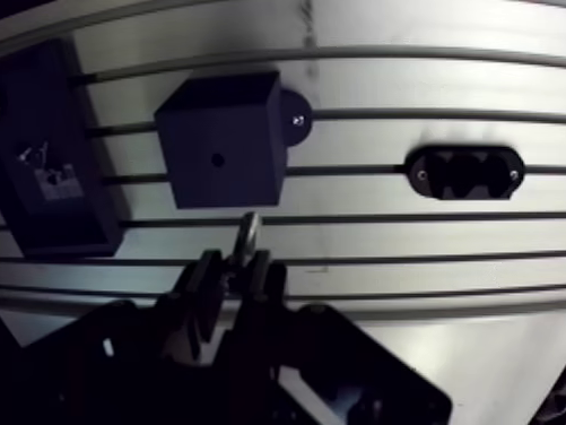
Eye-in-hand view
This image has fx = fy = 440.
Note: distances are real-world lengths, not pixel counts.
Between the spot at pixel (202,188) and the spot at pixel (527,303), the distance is 37 cm.
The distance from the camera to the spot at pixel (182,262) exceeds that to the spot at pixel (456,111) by 12 cm.
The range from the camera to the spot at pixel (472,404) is 53 cm.
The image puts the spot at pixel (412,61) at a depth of 30 cm.
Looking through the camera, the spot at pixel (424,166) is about 33 cm away.
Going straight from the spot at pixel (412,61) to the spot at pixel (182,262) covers 29 cm.
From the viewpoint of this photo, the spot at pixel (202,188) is 30 cm away.
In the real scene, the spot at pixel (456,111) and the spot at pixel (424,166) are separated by 5 cm, point to point.
